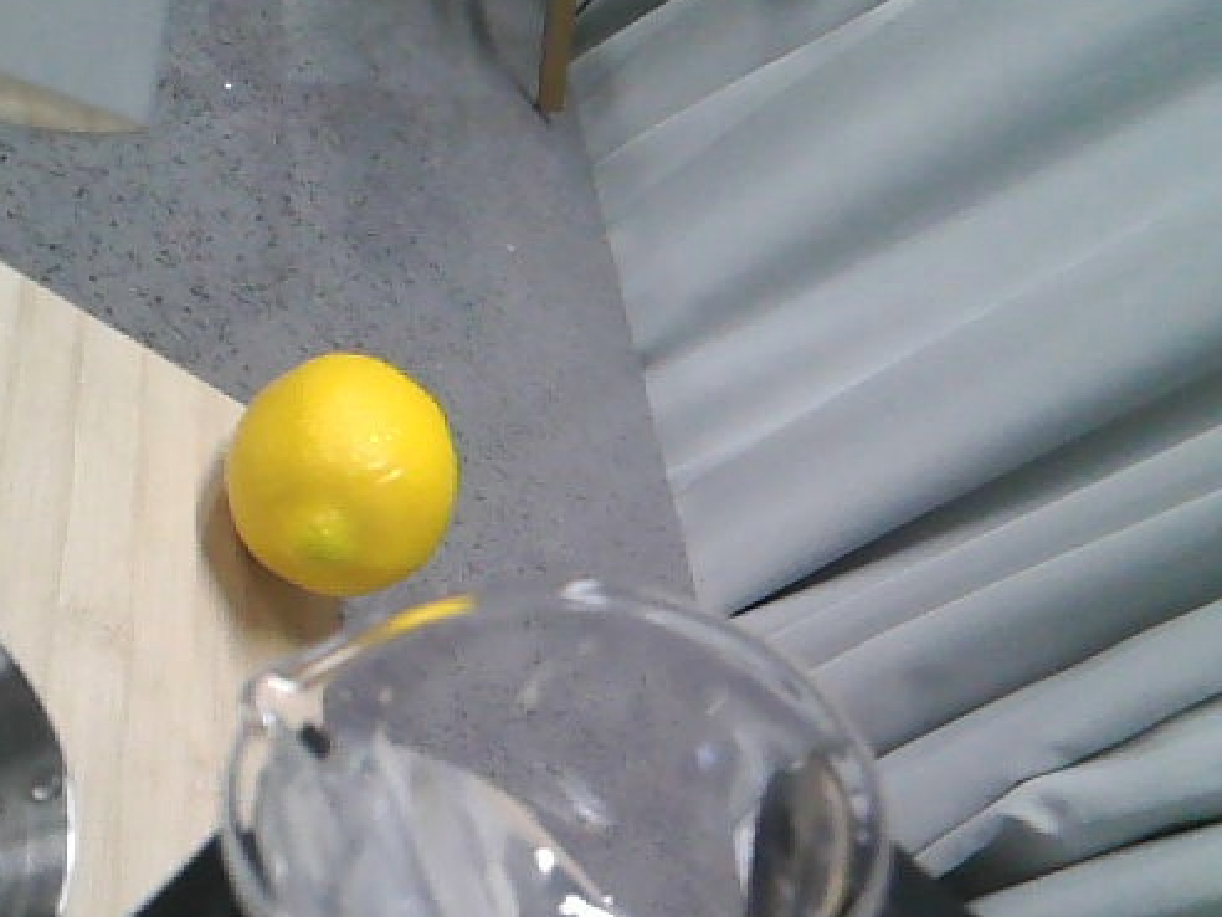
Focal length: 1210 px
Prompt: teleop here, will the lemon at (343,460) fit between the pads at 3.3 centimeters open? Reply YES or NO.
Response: NO

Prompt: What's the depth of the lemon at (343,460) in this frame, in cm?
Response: ~32.2 centimeters

